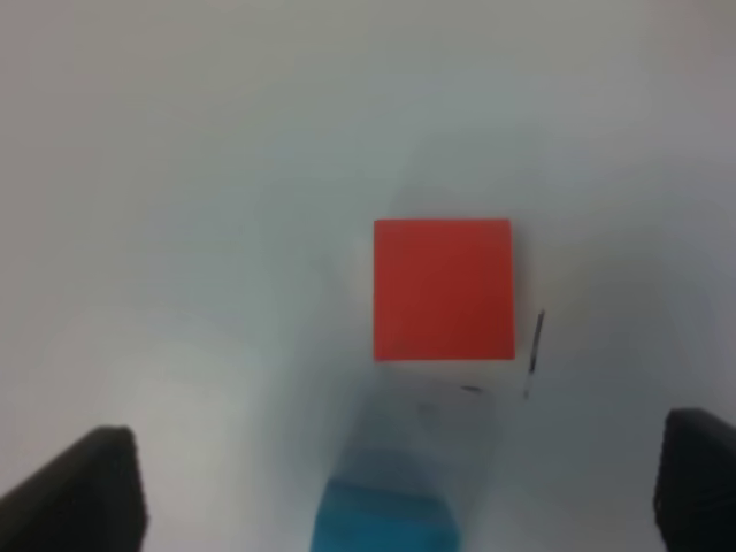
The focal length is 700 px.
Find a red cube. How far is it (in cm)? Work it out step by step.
Pixel: (443, 291)
Opposite edges: (444, 219), (444, 360)
Apparent size = 360 - 219 = 141 px
Physical size: about 4.0 cm
Depth = focal length * physical size / apparent size = 700 * 4.0 / 141 = 19.9 cm
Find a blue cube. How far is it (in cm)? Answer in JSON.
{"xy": [386, 518], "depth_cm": 19.0}
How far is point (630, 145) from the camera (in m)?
0.240
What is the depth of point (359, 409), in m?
0.228
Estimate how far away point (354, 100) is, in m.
0.241
